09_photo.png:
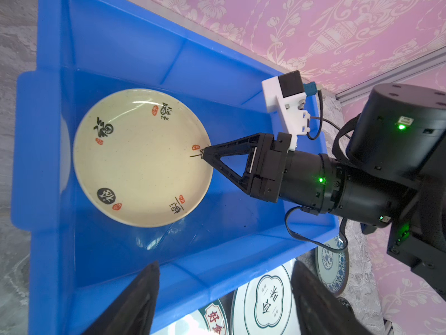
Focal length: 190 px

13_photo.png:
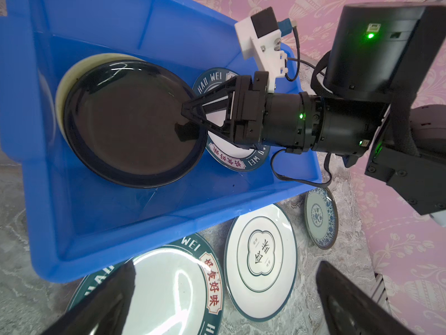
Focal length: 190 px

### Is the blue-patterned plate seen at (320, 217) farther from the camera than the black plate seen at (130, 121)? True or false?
true

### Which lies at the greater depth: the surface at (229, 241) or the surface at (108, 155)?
the surface at (229, 241)

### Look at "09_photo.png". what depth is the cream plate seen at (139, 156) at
about 22.3 cm

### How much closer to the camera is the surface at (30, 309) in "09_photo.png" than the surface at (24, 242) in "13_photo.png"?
7.8 cm

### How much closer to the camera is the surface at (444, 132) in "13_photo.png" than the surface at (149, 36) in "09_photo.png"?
4.0 cm

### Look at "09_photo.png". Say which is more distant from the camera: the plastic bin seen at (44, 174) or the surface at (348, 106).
the surface at (348, 106)

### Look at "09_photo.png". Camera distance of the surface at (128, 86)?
about 23.8 cm

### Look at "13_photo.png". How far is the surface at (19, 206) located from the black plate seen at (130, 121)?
about 12.7 cm

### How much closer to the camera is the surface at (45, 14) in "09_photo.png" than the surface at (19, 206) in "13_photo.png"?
5.7 cm

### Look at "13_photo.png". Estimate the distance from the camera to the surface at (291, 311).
about 36.7 cm

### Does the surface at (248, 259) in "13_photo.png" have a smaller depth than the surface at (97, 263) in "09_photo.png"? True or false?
false

